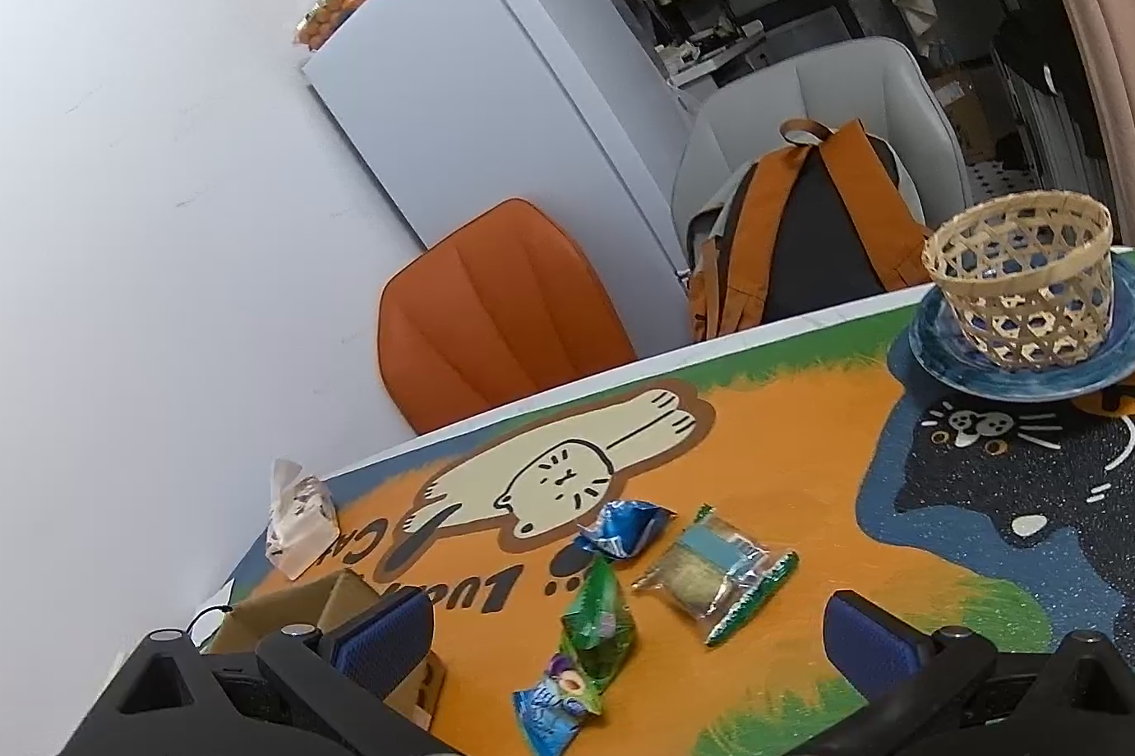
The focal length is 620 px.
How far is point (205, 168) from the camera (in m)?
0.857
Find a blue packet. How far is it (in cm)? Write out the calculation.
Location: (622, 528)
Opposite edges: (603, 505), (645, 547)
Size in the image = √((645 − 603)² + (547 − 505)²) = 59 px
Physical size ≈ 3.5 cm
Depth = focal length × physical size / size in the image = 620 × 3.5 / 59 = 36.8 cm
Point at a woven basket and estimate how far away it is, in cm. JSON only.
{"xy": [1038, 317], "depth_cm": 24.6}
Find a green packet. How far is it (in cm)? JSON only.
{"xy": [595, 624], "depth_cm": 28.3}
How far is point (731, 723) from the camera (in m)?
0.246
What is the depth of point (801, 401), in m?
0.398
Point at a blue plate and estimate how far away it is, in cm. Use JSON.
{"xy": [942, 350], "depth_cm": 30.9}
